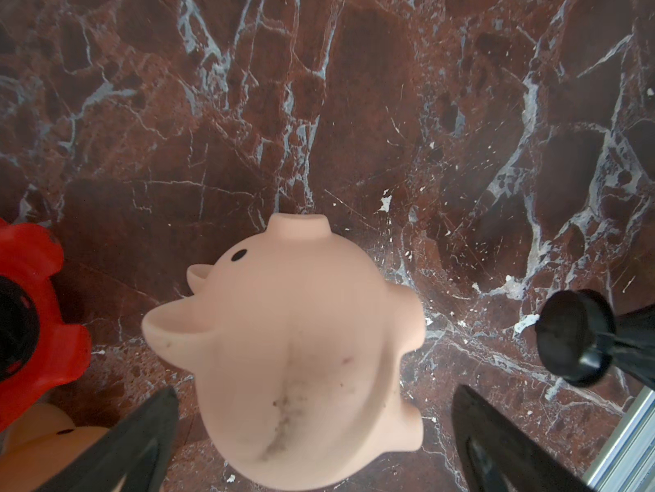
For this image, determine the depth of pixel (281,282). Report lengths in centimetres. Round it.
Roughly 10 cm
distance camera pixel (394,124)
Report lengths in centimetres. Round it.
Roughly 20 cm
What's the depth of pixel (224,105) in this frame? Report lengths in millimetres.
Roughly 169 mm
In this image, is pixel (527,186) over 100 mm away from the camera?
Yes
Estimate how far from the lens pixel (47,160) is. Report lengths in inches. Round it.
Roughly 6 in
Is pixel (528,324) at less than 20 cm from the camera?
No
